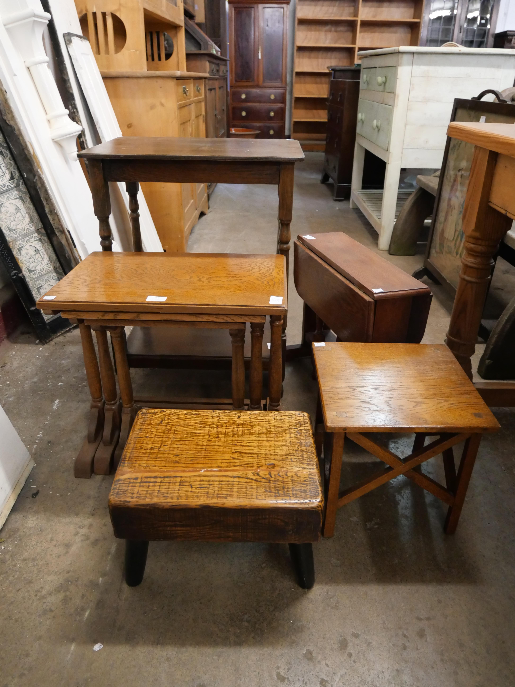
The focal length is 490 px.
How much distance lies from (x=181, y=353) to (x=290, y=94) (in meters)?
7.07

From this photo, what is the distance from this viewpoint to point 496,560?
129cm

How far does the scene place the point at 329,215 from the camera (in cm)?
441

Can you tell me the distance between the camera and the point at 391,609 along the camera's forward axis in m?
1.17

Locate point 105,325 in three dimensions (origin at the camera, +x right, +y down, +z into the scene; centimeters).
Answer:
(-43, -5, 138)

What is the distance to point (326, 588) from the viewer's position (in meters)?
1.22

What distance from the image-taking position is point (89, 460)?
154 cm

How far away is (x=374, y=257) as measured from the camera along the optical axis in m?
1.75

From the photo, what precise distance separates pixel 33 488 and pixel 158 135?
7.20 ft

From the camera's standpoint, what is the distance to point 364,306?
1.48m

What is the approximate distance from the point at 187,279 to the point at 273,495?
710 mm

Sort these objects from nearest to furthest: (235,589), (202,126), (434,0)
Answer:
(235,589)
(202,126)
(434,0)

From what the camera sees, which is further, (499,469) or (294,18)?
(294,18)

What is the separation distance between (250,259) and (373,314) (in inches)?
17.4

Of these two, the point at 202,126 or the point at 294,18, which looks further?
the point at 294,18

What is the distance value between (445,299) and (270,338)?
1.66 metres

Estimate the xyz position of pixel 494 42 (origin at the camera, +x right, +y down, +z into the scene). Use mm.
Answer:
(3178, -4029, 6555)

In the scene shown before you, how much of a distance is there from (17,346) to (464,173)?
92.9 inches

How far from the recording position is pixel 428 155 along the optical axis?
3154mm

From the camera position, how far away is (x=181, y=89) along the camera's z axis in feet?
9.78

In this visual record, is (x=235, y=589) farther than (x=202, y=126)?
No

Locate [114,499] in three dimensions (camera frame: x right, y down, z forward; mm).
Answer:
(-293, 319, 1002)

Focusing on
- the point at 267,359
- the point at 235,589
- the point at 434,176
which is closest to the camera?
the point at 235,589
